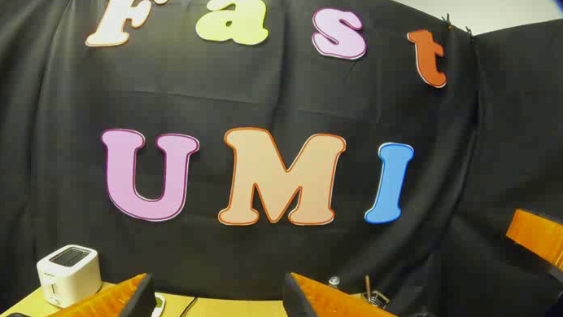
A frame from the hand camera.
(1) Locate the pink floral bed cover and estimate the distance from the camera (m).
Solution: I don't see a pink floral bed cover.
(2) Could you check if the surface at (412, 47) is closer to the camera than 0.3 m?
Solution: No
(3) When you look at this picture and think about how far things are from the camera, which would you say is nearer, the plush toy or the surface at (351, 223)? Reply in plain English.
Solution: The camera can't see the plush toy from here.
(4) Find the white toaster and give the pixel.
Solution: (68, 274)
